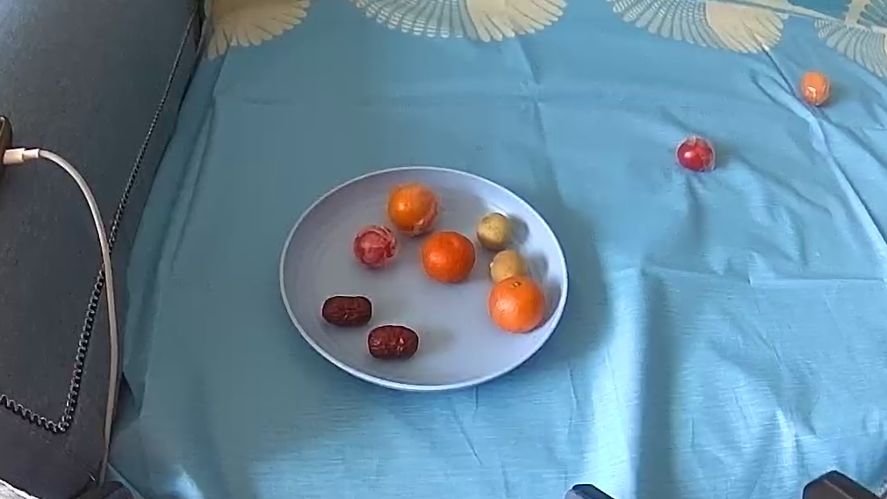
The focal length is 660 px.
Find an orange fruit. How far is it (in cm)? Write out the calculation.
Location: (447, 254)
Edges: (421, 257), (475, 257)
Apparent size = 475 − 421 = 54 px
True size ≈ 3.9 cm
Distance = focal length × true size / apparent size = 660 × 3.9 / 54 = 47.7 cm
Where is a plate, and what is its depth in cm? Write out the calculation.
Location: (461, 344)
Edges: (280, 279), (566, 279)
Apparent size = 566 − 280 = 286 px
True size ≈ 20.1 cm
Distance = focal length × true size / apparent size = 660 × 20.1 / 286 = 46.4 cm
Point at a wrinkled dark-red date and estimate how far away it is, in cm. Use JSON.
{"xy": [388, 341], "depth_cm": 42.3}
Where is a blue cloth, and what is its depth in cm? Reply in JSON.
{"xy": [783, 317], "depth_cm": 42.9}
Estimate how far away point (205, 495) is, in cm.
38.3
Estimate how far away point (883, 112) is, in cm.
55.8
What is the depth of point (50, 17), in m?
0.461
